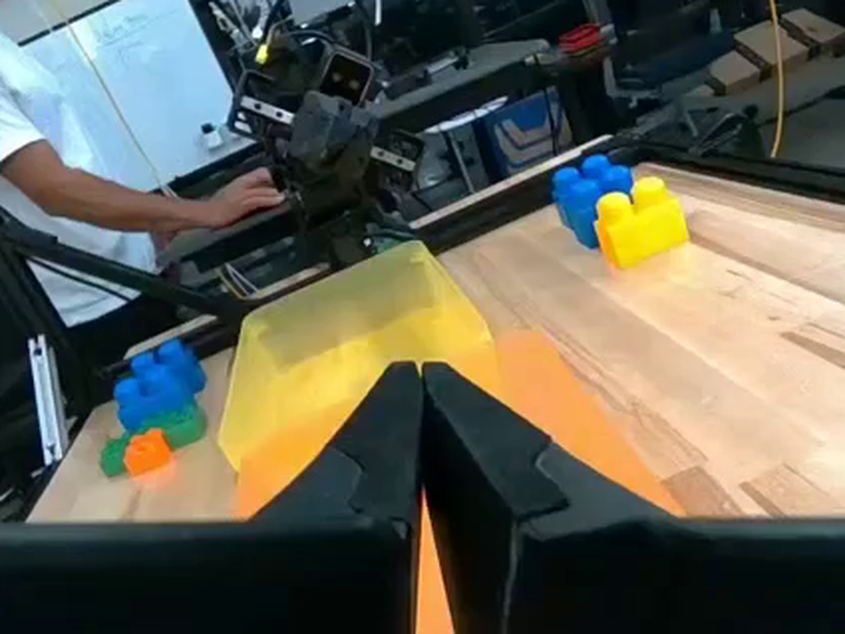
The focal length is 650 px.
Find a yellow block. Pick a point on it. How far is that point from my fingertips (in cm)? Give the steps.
Where the fingertips would meet: at (428, 388), depth ≈ 10.9 cm
Yellow block: at (641, 227), depth ≈ 53.1 cm
Ahead = object depth - fingertip depth = 53.1 - 10.9 = 42.2 cm
Right of the fingertips ≈ 21.6 cm
Down from the fingertips ≈ -6.0 cm
Straight-line distance = √(ahead² + right² + down²) = √(42.2² + 21.6² + (-6.0)²) = 47.8 cm
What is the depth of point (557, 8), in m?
3.825
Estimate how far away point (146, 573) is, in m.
0.036
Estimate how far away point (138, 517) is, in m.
0.502
